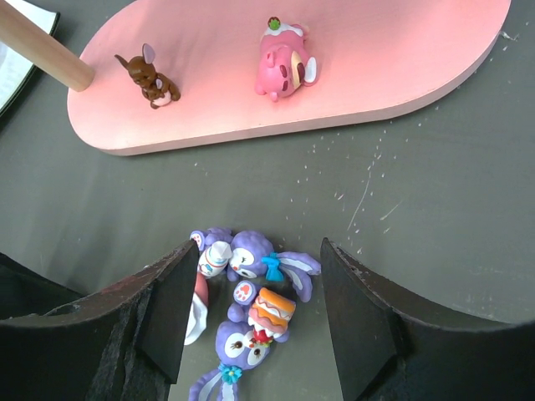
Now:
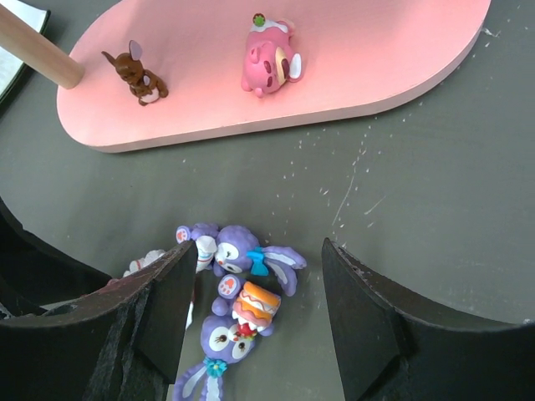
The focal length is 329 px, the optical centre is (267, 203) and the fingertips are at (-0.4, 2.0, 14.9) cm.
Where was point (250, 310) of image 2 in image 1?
[267, 316]
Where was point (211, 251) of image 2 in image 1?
[227, 257]
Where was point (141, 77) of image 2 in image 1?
[154, 80]
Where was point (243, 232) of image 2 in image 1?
[258, 237]
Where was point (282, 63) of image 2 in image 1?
[298, 67]
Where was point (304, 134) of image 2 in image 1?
[318, 138]
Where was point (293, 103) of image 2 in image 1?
[308, 107]
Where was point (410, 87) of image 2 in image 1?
[426, 92]
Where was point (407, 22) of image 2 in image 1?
[423, 26]
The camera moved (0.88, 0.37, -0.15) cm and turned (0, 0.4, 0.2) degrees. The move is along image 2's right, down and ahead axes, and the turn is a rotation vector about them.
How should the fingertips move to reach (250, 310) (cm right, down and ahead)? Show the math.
Match in image 1: (267, 316)
Lens distortion: small
Without the rotation = (267, 316) rotated by (0, -0.4, -0.2) degrees = (265, 316)
Disparity in x = 265 - 250 = 15 px
Pixels from centre = 265 - 267 = -2 px
Depth = (focal length * move right - pixels from centre * move ahead) / disparity = (329 * 0.88 - (-2) * (-0.15)) / 15 = (289.52 - 0.3) / 15 = 289.22 / 15 = 19.3 cm
Right of the camera = (x - centre x) * depth / focal length = (250 - 267) * 19.3 / 329 = -1.0 cm
Down from the camera = (y - centre y) * depth / focal length = (310 - 203) * 19.3 / 329 = 6.3 cm
From the fingertips = (right, down, depth) - fingertips = (-1.0, 6.3, 19.3) - (-0.4, 2.0, 14.9) = (-0.6, 4.3, 4.4) cm
Between the fingers? no
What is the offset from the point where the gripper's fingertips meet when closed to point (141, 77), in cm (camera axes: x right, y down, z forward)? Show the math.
Match in image 1: (154, 80)
Lens distortion: small
Without the rotation = (154, 80) rotated by (0, -0.4, -0.2) degrees = (151, 80)
Disparity in x = 151 - 141 = 10 px
Pixels from centre = 151 - 267 = -116 px
Depth = (focal length * move right - pixels from centre * move ahead) / disparity = (329 * 0.88 - (-116) * (-0.15)) / 10 = (289.52 - 17.4) / 10 = 272.12 / 10 = 27.2 cm
Right of the camera: about -10.5 cm
Down from the camera: about -10.6 cm
From the fingertips = (right, down, depth) - fingertips = (-10.5, -10.6, 27.2) - (-0.4, 2.0, 14.9) = (-10.1, -12.6, 12.3) cm
Between the fingers? no
